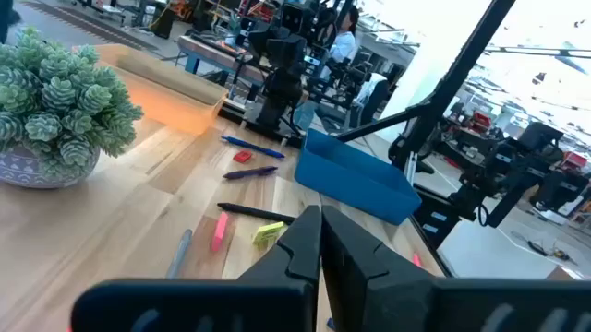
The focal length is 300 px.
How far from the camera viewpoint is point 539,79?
12.592 ft

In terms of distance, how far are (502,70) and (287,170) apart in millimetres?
4648

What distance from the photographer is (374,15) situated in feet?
12.634

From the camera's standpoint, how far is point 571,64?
360.6 cm

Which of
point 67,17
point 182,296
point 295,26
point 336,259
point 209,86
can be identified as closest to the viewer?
point 182,296

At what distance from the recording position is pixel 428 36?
141.75 inches

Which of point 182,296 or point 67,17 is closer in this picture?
point 182,296

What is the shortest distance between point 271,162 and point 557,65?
470.9 centimetres

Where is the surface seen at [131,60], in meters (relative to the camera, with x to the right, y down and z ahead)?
(-0.386, -0.252, 0.689)

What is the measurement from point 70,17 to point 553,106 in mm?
6208

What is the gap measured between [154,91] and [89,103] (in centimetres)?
29.5

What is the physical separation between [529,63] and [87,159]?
5.035 meters

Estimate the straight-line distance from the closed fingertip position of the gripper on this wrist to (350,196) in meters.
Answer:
0.488

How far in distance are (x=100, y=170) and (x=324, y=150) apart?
0.491 metres

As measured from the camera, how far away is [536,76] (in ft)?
12.664

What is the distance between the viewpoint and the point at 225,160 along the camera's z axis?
1.757 ft

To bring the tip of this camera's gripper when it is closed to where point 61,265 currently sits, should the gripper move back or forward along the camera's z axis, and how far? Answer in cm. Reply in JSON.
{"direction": "forward", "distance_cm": 13.6}

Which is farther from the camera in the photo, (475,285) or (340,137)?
(340,137)

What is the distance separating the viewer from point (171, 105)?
54.7 cm

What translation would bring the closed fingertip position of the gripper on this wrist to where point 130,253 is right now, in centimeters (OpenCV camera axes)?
(-17.0, 6.2, 17.5)

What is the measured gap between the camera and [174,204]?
373mm

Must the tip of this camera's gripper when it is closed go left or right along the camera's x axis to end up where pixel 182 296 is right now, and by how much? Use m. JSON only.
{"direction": "left", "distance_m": 0.023}

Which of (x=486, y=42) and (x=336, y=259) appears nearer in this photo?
(x=336, y=259)

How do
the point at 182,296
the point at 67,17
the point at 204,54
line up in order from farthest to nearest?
1. the point at 67,17
2. the point at 204,54
3. the point at 182,296

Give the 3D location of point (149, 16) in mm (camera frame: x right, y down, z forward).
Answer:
(-2172, -2234, 4334)

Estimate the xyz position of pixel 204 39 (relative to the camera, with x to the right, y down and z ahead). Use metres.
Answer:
(-0.590, -0.822, 1.887)

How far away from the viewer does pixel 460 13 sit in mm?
3440
